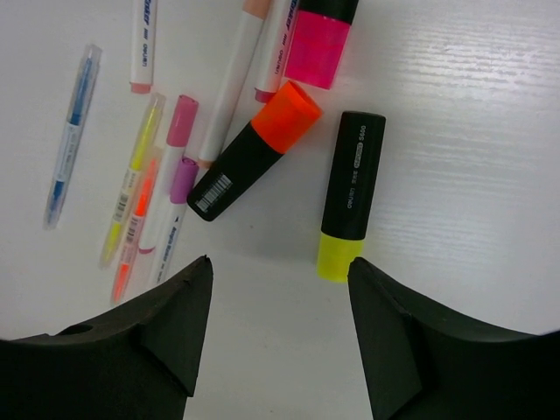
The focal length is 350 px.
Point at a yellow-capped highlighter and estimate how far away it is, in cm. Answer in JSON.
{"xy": [362, 130], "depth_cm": 18.3}
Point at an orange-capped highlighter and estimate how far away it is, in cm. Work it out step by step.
Position in the image: (290, 113)
Opposite edges: (236, 138), (268, 169)
Size in the image = √((268 - 236)² + (169 - 138)²) = 45 px
Physical size ≈ 2.5 cm
Distance = focal length × physical size / size in the image = 350 × 2.5 / 45 = 19.4 cm
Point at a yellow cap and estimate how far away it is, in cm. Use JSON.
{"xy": [337, 253], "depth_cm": 21.1}
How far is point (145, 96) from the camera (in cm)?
21.5
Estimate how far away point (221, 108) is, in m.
0.20
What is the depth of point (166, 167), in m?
0.23
